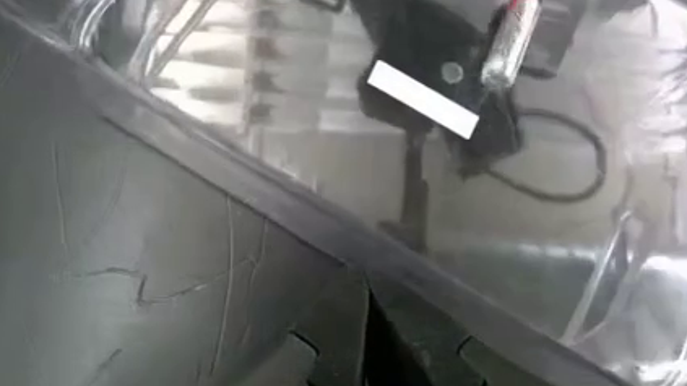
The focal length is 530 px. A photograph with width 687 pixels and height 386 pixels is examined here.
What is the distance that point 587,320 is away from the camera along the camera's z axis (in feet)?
0.552

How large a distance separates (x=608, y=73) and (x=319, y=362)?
162mm

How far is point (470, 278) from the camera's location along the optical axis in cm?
16.5

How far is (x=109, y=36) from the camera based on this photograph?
17.4 cm

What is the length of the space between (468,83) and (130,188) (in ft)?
0.385

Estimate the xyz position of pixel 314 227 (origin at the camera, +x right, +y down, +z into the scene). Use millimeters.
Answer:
(-10, 11, 169)

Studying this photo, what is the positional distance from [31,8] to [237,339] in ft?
0.435

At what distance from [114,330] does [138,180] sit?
0.048m

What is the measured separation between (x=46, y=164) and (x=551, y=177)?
0.540 ft

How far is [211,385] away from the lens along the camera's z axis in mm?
160

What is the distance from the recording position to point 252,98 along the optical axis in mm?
173

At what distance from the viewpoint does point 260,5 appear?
0.588 ft

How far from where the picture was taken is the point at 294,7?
18.0 centimetres

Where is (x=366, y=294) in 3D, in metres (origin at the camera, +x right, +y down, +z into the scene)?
(0.004, 0.017, 0.088)

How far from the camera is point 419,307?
0.275ft

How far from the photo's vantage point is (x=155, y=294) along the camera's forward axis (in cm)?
16.3

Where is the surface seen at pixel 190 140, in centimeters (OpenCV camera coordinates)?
(-5.1, -1.7, 17.1)

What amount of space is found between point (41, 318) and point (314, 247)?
0.087m
